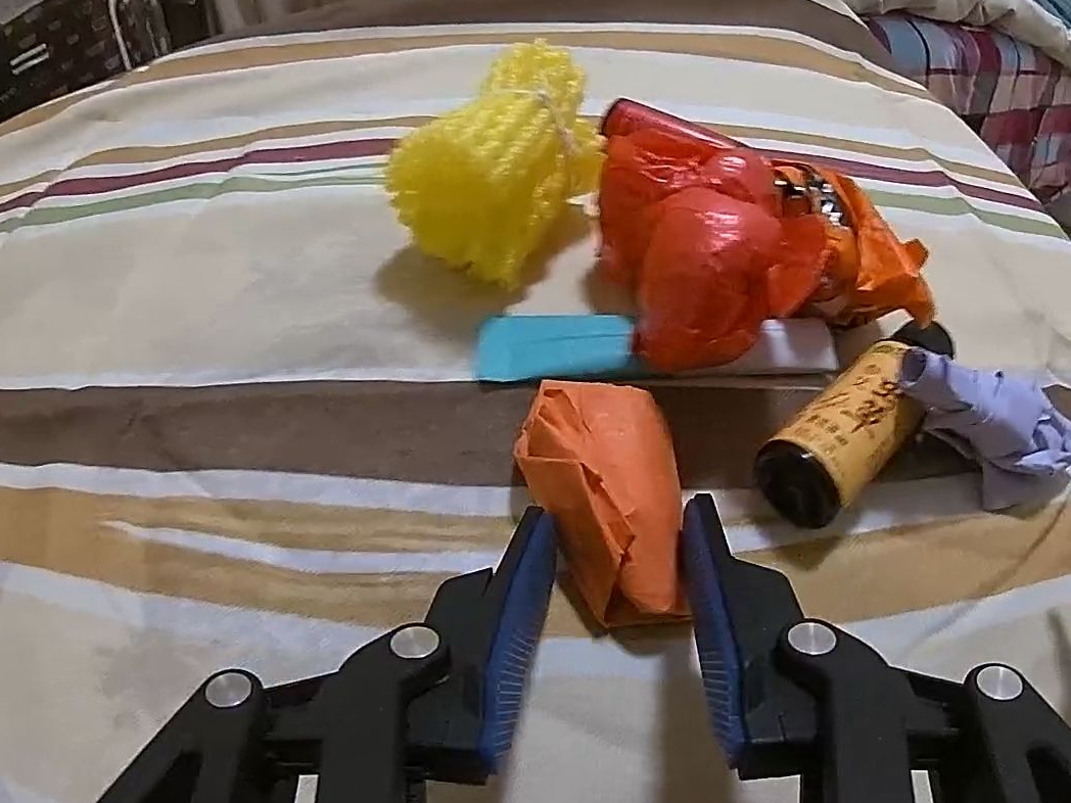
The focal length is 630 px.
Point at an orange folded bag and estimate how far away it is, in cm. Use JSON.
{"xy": [609, 489], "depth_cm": 11.9}
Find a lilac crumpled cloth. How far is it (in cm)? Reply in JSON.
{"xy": [997, 413], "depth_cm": 13.1}
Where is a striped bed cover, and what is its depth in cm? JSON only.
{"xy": [98, 316], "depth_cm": 15.8}
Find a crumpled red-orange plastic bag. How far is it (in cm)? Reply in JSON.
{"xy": [711, 254], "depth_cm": 12.7}
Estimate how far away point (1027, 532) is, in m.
0.137
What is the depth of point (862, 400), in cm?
13.4
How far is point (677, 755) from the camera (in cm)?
10.3
